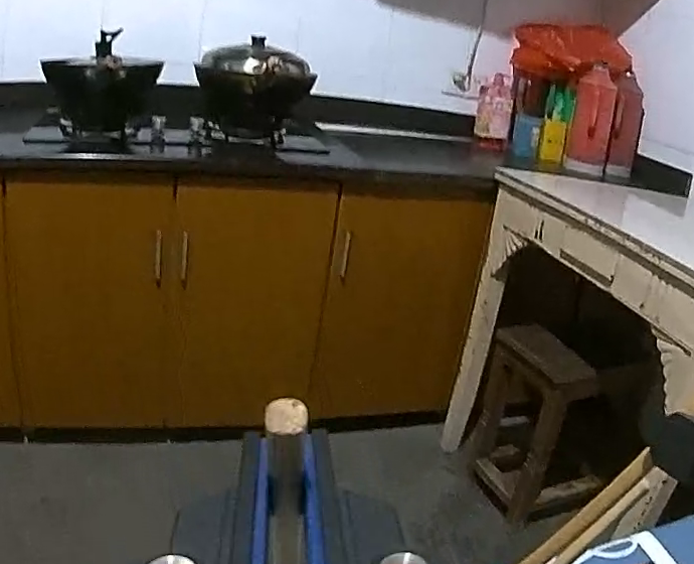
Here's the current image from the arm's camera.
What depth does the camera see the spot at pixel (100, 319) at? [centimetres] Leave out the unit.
134
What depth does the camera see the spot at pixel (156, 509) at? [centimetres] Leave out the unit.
130
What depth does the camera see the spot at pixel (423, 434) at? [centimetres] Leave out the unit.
177
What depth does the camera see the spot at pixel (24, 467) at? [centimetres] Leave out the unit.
132
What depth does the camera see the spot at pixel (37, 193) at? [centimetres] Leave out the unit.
118
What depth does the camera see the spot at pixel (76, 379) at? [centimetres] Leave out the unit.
138
